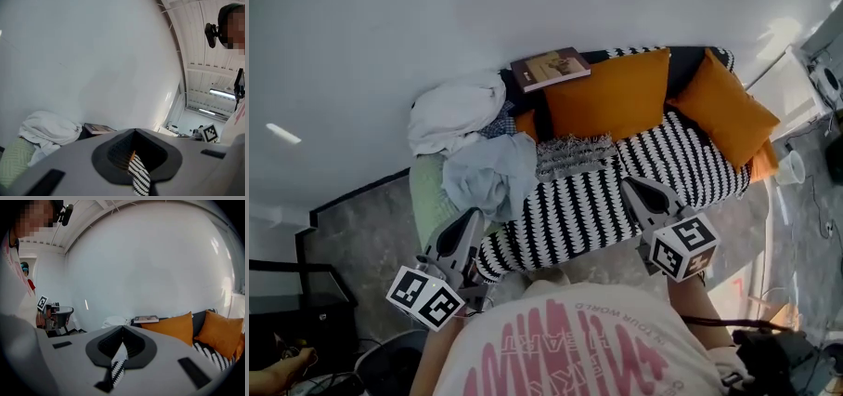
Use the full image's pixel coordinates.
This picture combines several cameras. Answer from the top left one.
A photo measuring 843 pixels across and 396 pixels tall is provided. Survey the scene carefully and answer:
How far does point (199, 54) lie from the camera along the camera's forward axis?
3.498 feet

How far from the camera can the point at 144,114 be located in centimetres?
108.1

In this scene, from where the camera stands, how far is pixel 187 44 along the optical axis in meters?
1.052

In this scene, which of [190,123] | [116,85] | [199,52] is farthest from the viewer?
[190,123]

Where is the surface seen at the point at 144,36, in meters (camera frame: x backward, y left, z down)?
(-0.664, -0.230, -0.698)

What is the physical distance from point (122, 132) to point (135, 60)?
754mm

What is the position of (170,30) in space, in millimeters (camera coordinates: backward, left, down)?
(-925, -873, -1284)

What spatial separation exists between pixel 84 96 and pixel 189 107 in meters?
6.060

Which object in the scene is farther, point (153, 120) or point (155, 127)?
point (155, 127)

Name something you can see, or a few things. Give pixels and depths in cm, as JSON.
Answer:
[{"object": "book", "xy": [99, 128], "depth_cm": 57.8}]

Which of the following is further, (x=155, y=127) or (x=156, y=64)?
(x=155, y=127)

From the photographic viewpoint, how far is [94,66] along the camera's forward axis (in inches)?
20.19

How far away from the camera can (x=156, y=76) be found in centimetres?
100.6

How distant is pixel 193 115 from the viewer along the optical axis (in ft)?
11.944

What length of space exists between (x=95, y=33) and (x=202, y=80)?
320.4 cm

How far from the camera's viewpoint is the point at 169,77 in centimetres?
130.2

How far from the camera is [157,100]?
1.219m

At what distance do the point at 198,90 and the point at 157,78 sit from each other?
3.068 metres
